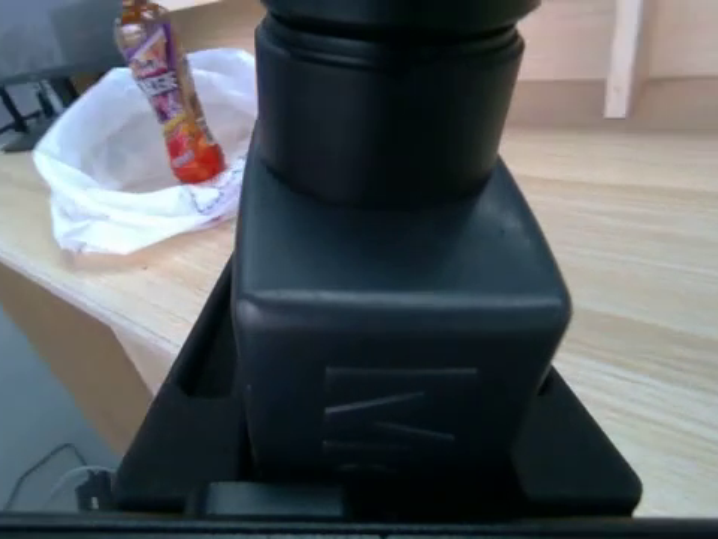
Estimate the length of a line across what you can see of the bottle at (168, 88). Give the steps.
True size ≈ 5.2 cm
Edge pixels: (147, 98), (191, 79)
Size in pixels = √((191 - 147)² + (98 - 79)²) = 48 px
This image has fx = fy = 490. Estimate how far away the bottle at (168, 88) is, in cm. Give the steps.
Depth = focal length × true size / size in pixels = 490 × 5.2 / 48 = 53.1 cm
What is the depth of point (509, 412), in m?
0.06
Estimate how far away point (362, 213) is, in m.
0.06
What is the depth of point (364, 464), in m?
0.07
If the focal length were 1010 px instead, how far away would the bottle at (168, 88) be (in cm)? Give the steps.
Depth = focal length × true size / size in pixels = 1010 × 5.2 / 48 = 109.4 cm
